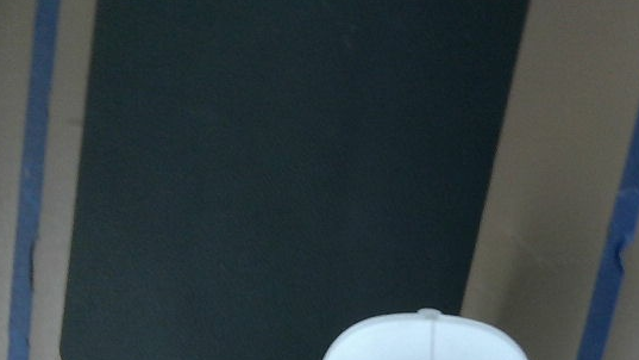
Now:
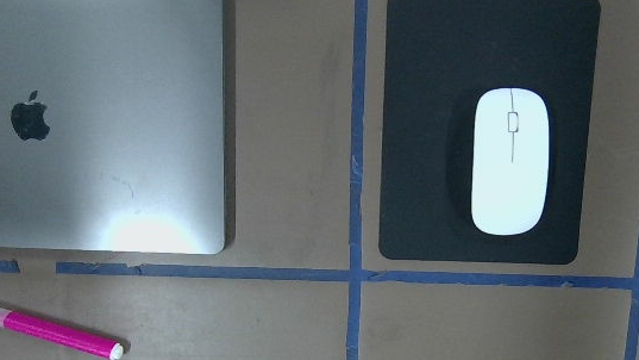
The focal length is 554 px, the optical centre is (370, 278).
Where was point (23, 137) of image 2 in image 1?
out of view
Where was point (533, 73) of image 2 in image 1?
[391, 66]
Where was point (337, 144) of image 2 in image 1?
[2, 142]
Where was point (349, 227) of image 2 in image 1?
[12, 299]
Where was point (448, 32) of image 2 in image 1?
out of view
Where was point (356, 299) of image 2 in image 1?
out of view
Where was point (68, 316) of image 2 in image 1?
out of view
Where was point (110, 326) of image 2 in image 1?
out of view
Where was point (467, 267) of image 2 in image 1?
out of view
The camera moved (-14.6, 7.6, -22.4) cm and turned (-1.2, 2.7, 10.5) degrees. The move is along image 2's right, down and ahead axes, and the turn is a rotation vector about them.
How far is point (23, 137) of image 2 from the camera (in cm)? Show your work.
Same point in image 1: out of view, so can't triangulate
Estimated depth ≈ 43.6 cm
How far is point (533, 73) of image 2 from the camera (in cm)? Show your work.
Same point in image 1: (391, 66)
Lens distortion: small
Corrected for the turn = (391, 66) rotated by (1.2, -2.7, -10.5) degrees = (325, 55)
Shift in x = 325 - 533 = -208 px
Pixels from centre = 325 - 370 = -45 px
Depth = (focal length × move right - pixels from centre × move ahead) / shift = (554 × (-14.6) - (-45) × (-22.4)) / (-208) = (-8088.4 - 1008) / (-208) = -9096.4 / (-208) = 43.7 cm
